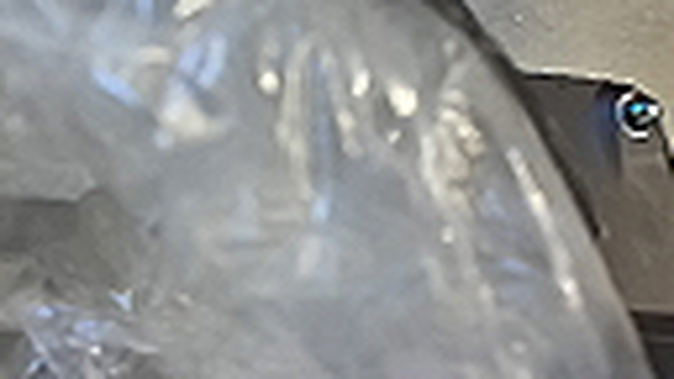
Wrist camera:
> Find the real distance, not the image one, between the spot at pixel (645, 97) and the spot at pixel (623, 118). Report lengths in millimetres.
Around 38 mm.
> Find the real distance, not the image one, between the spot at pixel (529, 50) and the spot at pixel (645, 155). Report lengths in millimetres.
Around 416 mm.
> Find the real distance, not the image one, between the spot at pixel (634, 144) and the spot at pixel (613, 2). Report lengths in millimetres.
Around 551 mm.
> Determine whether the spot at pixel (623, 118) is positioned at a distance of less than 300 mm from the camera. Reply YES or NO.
NO.
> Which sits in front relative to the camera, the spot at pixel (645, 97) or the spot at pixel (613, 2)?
The spot at pixel (645, 97).
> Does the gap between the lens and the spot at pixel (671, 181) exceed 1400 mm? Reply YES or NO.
NO.
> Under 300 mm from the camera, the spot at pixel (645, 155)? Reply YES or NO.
NO.
